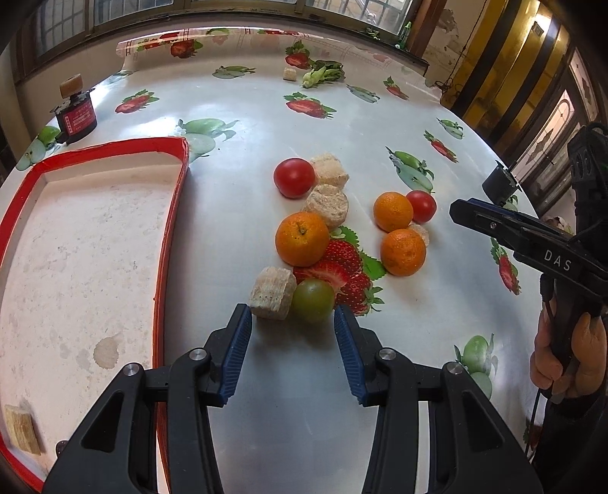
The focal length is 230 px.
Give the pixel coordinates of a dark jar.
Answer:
[75, 114]

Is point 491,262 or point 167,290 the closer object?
point 167,290

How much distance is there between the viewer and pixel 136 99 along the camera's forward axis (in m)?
0.252

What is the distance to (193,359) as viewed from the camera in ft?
0.240

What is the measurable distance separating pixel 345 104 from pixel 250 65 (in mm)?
234

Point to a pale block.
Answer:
(22, 429)

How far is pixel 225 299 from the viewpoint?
140 millimetres

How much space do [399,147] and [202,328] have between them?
0.333 m

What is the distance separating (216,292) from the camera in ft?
0.461

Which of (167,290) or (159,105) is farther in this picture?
(159,105)

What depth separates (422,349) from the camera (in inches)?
5.74

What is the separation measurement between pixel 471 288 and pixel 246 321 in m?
0.221

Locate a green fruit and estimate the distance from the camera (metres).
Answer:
[314, 299], 0.130 metres

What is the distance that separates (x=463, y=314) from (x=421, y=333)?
0.063 meters

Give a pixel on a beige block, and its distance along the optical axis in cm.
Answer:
[273, 293], 12.5 cm

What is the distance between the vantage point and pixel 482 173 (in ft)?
1.162

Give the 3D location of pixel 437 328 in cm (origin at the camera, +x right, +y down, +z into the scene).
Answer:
(11.9, 6.5, 15.7)

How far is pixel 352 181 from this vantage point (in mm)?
223

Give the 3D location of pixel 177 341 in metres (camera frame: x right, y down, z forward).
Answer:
(-0.068, 0.055, 0.119)

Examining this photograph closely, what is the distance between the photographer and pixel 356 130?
286mm

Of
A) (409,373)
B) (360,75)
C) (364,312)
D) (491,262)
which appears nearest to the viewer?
(409,373)

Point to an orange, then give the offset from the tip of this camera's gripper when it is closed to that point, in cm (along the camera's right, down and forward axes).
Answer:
(302,238), offset (0.7, -4.1, 1.1)

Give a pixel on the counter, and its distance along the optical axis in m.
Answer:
(304, 399), 0.117 m
